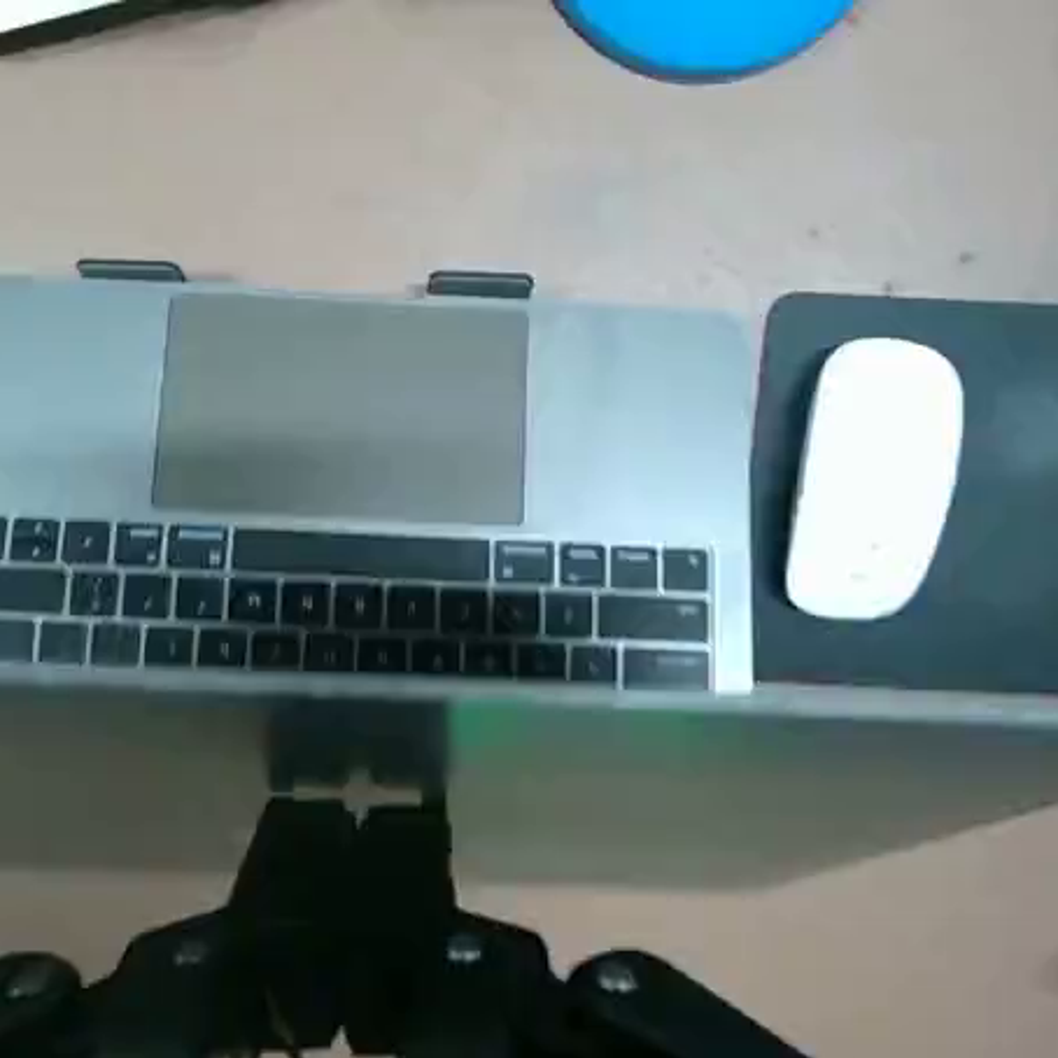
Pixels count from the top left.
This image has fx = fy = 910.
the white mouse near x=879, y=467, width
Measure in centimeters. 6.0 centimeters.
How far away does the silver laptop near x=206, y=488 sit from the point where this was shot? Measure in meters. 0.325 meters.
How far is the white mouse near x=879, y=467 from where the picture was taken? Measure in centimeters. 34.9 centimeters.
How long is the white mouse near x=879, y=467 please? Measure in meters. 0.111 meters.
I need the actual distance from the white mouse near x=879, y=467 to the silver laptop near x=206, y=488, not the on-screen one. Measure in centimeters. 25.7 centimeters.
